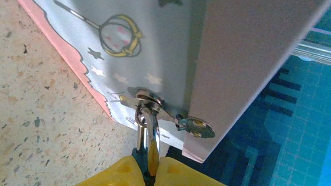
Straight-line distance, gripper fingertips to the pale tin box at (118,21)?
6 centimeters
